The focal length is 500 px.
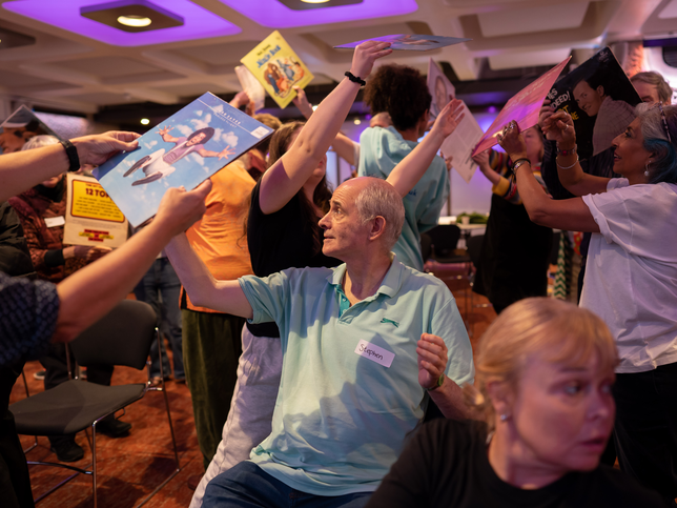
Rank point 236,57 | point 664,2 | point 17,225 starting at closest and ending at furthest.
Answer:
1. point 17,225
2. point 664,2
3. point 236,57

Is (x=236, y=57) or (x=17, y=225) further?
(x=236, y=57)

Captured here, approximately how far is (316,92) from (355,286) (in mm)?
8574

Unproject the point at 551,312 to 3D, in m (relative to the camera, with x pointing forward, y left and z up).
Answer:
(0.89, -0.38, -0.10)

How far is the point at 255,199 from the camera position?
1.65 metres

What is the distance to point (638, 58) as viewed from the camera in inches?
240

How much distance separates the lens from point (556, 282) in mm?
3552

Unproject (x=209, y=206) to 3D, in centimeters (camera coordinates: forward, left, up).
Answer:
(230, 60, 22)

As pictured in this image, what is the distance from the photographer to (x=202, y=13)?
564 cm

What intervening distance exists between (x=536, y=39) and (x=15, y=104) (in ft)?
32.2

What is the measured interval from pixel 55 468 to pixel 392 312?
8.08ft

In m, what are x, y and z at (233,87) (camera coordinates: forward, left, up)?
(9.00, 1.90, 3.02)

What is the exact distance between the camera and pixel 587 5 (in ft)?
18.0

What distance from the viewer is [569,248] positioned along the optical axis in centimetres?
373

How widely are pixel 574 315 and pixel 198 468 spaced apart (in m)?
2.51

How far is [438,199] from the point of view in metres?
2.35

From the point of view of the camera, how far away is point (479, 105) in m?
9.80

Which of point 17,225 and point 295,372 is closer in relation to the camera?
point 295,372

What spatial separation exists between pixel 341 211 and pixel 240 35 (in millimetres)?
5238

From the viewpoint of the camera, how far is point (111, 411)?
2.33 m

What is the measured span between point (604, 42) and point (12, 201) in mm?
6572

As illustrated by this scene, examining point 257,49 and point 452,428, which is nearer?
point 452,428

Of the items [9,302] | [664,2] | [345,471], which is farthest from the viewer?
[664,2]
